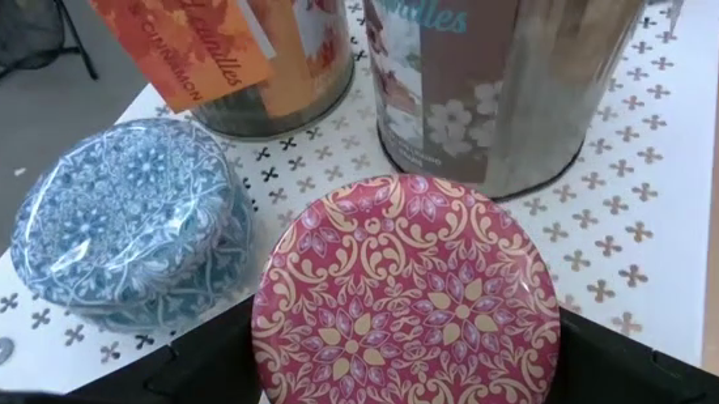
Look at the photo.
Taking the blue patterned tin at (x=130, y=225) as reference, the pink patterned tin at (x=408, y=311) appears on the right side in the photo.
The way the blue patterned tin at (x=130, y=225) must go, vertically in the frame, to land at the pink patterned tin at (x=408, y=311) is down.
